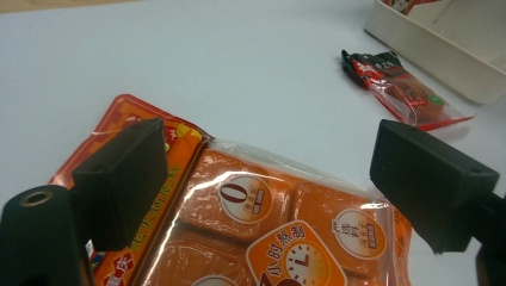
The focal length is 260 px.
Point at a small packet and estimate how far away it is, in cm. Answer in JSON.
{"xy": [415, 104], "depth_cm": 28.6}
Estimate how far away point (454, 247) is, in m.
0.071
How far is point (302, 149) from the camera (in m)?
0.239
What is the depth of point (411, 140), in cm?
8.1
